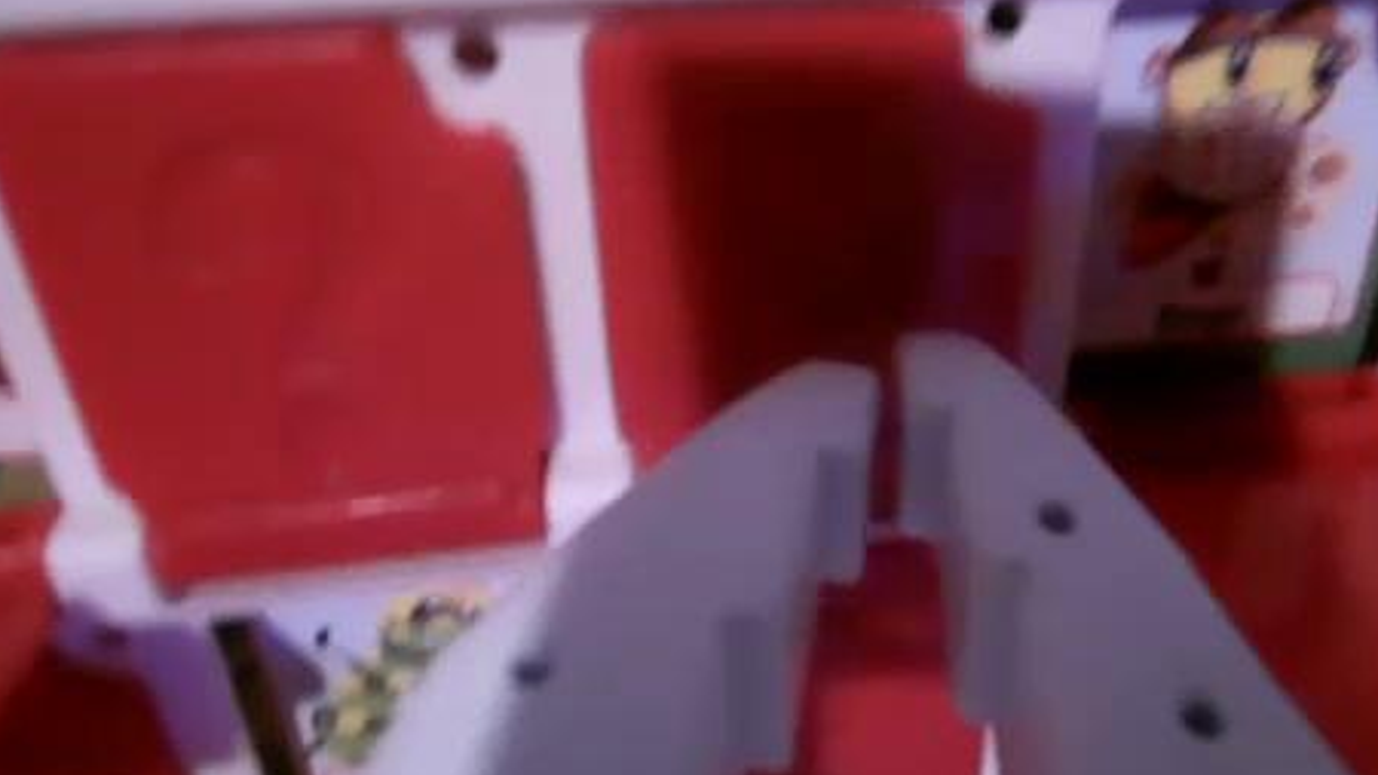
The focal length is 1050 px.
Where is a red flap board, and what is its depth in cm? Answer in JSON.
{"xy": [283, 264], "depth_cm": 6.2}
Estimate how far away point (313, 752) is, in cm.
8.9
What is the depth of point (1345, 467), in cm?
7.5
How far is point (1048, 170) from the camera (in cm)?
6.7
